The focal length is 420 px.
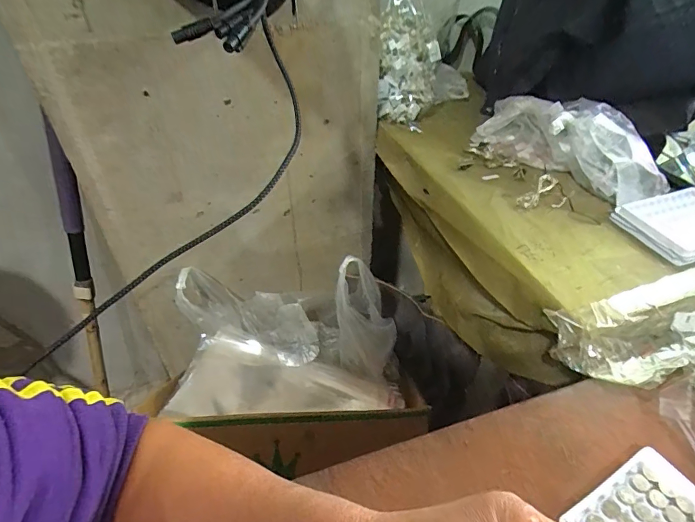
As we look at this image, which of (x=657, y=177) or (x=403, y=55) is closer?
(x=657, y=177)

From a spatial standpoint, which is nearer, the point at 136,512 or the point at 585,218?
the point at 136,512

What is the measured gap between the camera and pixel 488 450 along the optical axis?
33.0 centimetres

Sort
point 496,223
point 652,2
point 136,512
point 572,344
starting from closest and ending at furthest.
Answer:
point 136,512, point 572,344, point 496,223, point 652,2

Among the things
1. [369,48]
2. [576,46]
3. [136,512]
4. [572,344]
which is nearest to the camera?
[136,512]

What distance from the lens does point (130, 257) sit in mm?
695

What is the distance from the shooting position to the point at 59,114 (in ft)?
1.68

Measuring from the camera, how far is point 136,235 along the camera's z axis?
0.66m

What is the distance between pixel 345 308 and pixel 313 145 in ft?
0.91

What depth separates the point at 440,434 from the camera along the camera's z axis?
33.8 centimetres

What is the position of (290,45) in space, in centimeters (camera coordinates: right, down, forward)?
(-7.9, -29.8, 57.7)

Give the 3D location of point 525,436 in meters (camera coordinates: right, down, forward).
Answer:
(0.146, 0.143, 0.340)

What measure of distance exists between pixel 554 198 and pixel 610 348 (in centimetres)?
21.1

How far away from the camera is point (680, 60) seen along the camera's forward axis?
581 millimetres

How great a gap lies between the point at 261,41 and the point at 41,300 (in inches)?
30.25

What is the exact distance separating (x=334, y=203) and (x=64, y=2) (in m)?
0.47

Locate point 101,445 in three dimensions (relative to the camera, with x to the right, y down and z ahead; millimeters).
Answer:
(-149, 112, 252)

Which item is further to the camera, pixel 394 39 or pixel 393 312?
pixel 393 312

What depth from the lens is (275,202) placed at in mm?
723

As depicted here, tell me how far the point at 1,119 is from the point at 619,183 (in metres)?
0.87

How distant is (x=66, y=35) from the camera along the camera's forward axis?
464 mm

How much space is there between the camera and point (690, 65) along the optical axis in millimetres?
580

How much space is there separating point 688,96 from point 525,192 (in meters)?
0.31
